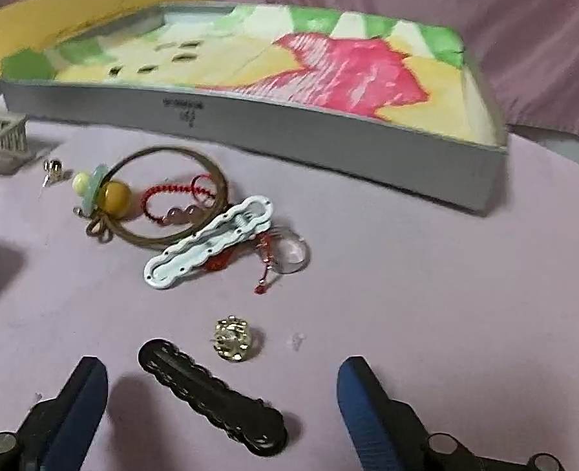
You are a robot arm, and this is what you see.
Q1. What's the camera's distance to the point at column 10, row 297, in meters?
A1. Roughly 0.133 meters.

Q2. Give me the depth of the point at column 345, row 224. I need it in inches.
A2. Roughly 6.9 inches.

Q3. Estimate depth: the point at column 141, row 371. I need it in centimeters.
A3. Roughly 11.9 centimeters.

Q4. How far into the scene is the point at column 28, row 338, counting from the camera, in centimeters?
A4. Roughly 12.1 centimeters.

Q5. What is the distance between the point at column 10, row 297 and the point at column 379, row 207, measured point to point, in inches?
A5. Roughly 6.7 inches.

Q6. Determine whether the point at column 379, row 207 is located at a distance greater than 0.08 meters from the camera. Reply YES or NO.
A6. YES.

